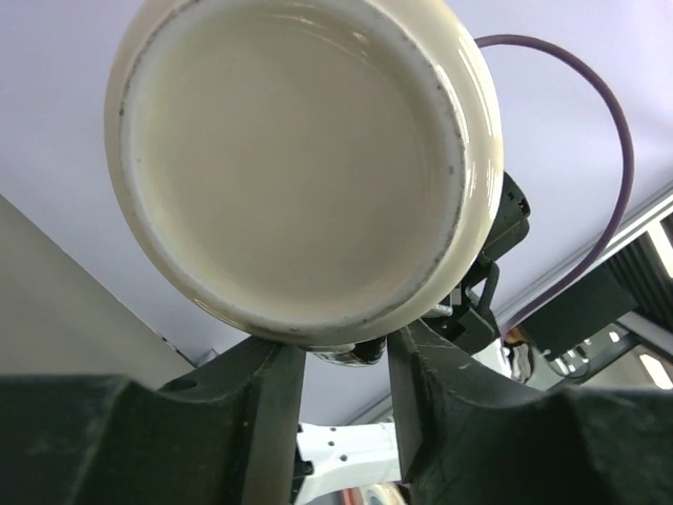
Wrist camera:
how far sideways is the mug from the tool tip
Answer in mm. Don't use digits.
Left nine millimetres
